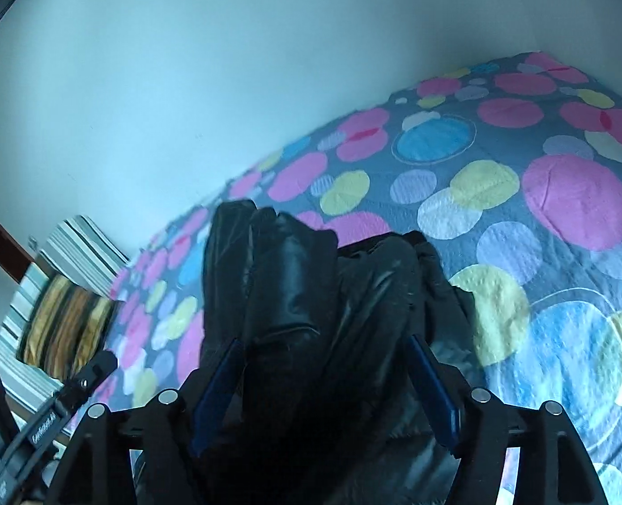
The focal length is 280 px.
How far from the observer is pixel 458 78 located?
1.738 feet

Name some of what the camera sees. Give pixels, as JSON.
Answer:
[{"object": "sheet", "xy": [568, 240]}, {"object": "jacket", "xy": [317, 330]}]

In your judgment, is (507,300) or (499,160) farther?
(499,160)

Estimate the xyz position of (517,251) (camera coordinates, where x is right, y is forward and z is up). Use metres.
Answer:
(0.215, 0.228, 0.005)

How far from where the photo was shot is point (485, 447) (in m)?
0.04

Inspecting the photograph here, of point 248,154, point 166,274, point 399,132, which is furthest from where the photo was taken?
point 248,154

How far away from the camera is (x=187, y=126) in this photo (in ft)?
2.48

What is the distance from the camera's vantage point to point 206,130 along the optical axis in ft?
2.53

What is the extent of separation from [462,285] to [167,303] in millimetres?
642

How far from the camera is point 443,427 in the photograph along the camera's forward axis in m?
0.06

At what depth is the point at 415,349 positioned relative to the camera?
0.10 meters

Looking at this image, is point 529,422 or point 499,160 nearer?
point 529,422

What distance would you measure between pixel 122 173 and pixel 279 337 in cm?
109.6

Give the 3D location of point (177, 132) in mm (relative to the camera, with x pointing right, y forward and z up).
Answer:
(-441, 768, 400)

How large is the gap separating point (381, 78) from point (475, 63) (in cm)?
29.5

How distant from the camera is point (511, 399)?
15.0cm

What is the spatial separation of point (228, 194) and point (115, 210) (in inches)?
25.63

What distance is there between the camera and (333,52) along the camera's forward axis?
0.60 meters
